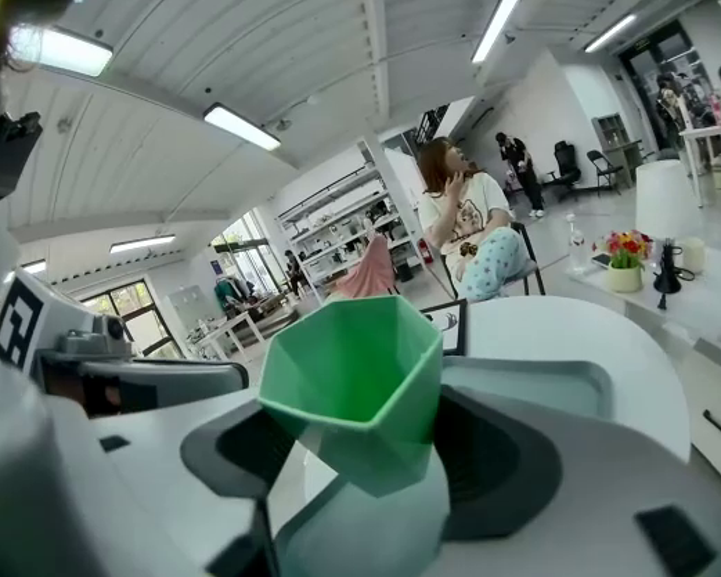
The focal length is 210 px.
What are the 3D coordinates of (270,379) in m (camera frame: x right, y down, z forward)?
(-0.036, 0.036, 0.076)

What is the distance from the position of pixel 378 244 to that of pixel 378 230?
4.690 ft

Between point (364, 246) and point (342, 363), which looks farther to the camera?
point (364, 246)

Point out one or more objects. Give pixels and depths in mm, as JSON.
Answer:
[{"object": "faceted green plastic cup", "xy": [354, 363], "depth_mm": 103}]

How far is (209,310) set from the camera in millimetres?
4296

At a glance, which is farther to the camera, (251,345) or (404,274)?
(251,345)

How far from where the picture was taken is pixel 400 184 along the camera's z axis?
11.020 feet

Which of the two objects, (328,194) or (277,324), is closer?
(328,194)

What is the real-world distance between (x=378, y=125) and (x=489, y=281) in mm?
3870

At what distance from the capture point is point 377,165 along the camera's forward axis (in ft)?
10.865

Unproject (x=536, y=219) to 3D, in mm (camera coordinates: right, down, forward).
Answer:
(3009, -1168, 2852)

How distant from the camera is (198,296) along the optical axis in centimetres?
413.4

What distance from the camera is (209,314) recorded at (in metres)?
4.243

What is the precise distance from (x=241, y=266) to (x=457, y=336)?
548.0 cm

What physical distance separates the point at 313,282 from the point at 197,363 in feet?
11.606

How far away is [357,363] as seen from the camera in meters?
0.103

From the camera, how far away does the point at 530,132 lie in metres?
2.871

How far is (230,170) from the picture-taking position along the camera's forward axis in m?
2.623
